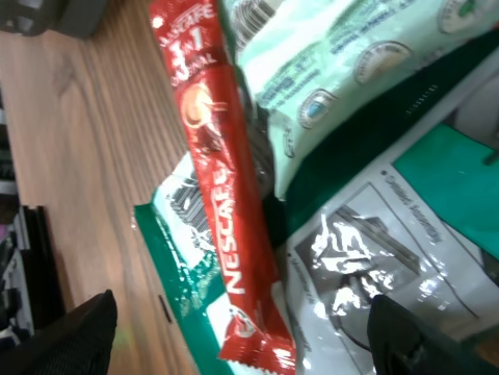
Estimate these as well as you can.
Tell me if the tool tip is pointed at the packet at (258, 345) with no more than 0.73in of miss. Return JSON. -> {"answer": false}
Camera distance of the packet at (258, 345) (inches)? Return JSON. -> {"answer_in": 4.8}
